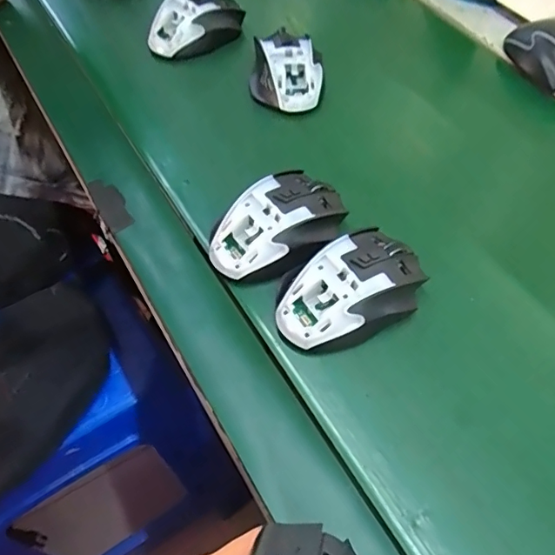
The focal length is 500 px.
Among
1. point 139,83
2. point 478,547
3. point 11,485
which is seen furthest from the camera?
point 139,83

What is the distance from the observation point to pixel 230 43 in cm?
57.2

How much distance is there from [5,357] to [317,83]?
0.41 metres

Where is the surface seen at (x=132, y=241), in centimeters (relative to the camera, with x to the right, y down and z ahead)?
(-11.3, -2.8, 39.4)

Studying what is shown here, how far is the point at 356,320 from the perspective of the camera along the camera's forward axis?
0.34 metres

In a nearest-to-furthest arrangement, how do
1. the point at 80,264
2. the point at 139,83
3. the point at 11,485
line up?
the point at 11,485, the point at 139,83, the point at 80,264

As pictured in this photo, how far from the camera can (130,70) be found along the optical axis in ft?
1.80

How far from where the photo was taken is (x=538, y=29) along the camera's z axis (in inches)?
20.48

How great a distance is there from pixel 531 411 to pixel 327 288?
0.15 m

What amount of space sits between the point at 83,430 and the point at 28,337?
0.361ft

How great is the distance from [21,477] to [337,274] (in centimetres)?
37.1

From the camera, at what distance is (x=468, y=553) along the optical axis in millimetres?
284

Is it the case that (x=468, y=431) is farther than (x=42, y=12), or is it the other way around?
(x=42, y=12)

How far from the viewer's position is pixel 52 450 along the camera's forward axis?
1.625 ft

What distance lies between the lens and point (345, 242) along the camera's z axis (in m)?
0.36

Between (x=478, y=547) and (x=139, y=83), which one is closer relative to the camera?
(x=478, y=547)

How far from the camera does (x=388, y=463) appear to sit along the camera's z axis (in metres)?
0.31

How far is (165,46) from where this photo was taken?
1.756ft

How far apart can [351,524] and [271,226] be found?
204 millimetres

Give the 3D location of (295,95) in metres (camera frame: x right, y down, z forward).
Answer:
(0.018, -0.179, 0.496)

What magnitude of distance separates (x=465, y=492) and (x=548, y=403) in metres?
0.09

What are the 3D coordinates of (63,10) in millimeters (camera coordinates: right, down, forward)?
(-257, -321, 605)

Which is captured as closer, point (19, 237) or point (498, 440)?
point (498, 440)
